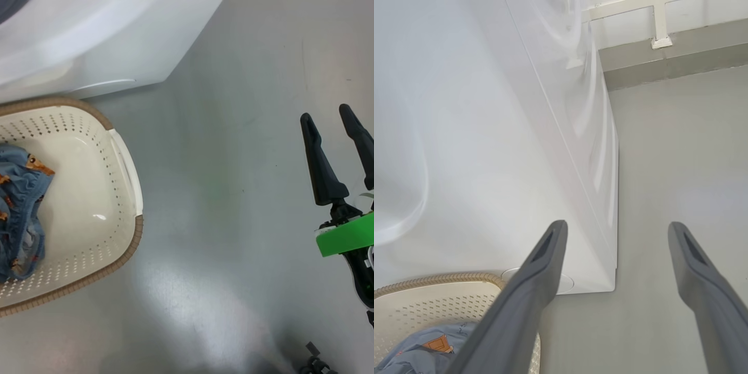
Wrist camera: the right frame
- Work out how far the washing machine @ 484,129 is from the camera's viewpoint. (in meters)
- 0.178 m.
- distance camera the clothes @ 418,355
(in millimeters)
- That's 368 mm.
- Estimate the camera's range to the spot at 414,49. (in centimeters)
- I'd say 14.7 cm.
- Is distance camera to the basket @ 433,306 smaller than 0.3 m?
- No.
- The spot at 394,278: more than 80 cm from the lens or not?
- No.
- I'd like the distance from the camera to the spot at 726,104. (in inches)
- It's 21.2 in away.
